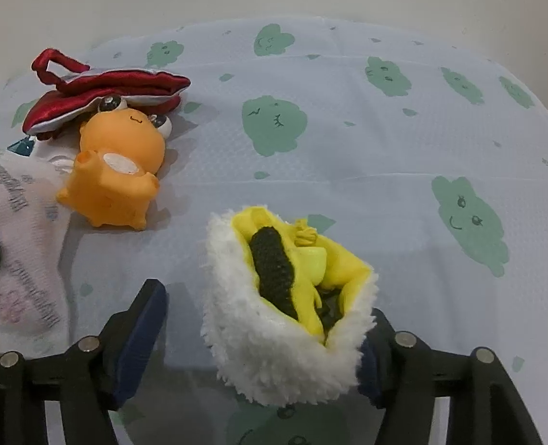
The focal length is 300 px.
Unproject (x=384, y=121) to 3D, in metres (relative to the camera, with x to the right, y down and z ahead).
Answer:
(0.079, -0.070, 0.190)

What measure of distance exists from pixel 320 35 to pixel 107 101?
0.247m

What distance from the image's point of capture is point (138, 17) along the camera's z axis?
300 mm

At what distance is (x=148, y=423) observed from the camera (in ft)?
0.287

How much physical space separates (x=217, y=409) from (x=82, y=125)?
16.1 centimetres

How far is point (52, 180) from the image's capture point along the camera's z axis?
0.115 metres

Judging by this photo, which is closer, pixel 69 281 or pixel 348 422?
pixel 348 422

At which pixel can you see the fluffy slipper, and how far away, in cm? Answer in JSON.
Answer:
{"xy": [285, 304], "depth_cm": 7.5}

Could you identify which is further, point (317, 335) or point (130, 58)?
point (130, 58)

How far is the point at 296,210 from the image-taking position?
146 mm

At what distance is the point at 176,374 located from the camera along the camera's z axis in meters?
0.101

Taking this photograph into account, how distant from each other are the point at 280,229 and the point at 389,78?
0.215 meters

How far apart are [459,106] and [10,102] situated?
21.49 inches

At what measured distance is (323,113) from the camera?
7.66 inches

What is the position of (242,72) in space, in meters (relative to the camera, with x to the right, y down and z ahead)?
(-0.026, -0.132, 0.237)

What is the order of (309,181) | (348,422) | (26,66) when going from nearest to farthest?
(348,422) → (309,181) → (26,66)

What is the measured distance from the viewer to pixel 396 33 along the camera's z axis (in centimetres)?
29.3

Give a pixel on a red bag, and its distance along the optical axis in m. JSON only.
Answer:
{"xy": [103, 90], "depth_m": 0.135}

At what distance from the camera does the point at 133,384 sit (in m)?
0.070
